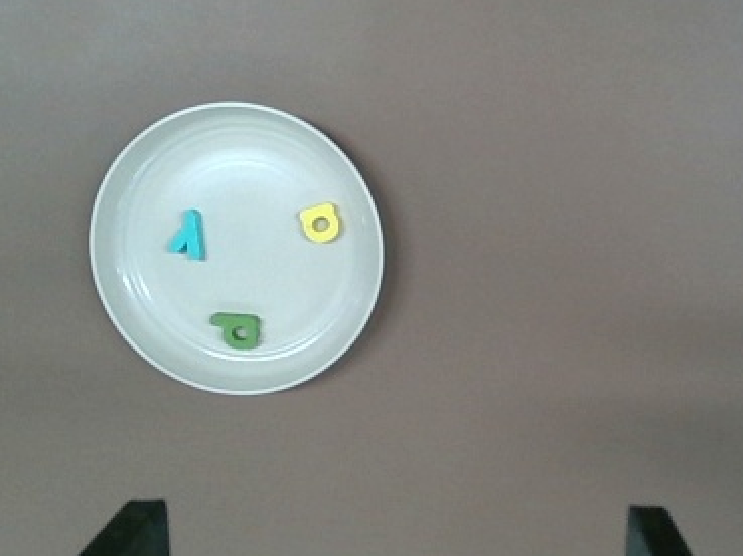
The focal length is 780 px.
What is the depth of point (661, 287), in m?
0.541
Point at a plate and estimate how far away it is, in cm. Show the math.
Location: (234, 230)
Edge pixels: (89, 248), (381, 248)
Size in the image = 381 - 89 = 292 px
Real size ≈ 19.7 cm
Depth = focal length * real size / size in the image = 780 * 19.7 / 292 = 52.6 cm
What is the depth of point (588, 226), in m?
0.536
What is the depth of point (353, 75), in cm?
52.6
